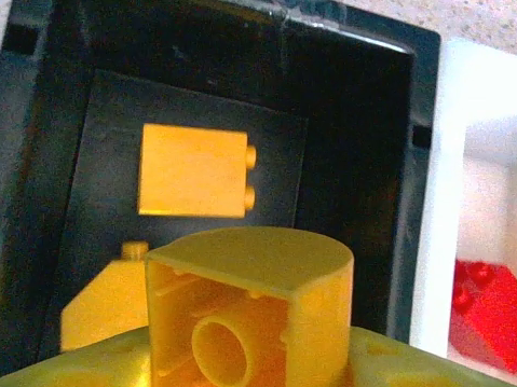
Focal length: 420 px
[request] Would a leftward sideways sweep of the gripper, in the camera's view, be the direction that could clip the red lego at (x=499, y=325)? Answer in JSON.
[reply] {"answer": "no"}
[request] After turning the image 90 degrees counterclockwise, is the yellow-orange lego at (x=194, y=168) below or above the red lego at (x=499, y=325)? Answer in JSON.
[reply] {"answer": "below"}
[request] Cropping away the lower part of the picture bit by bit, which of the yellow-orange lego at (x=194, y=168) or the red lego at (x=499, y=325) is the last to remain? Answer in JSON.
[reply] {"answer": "the yellow-orange lego"}
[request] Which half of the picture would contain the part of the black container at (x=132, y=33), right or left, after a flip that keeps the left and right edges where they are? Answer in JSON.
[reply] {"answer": "left"}
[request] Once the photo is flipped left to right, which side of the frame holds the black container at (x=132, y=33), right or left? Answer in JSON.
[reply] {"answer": "right"}
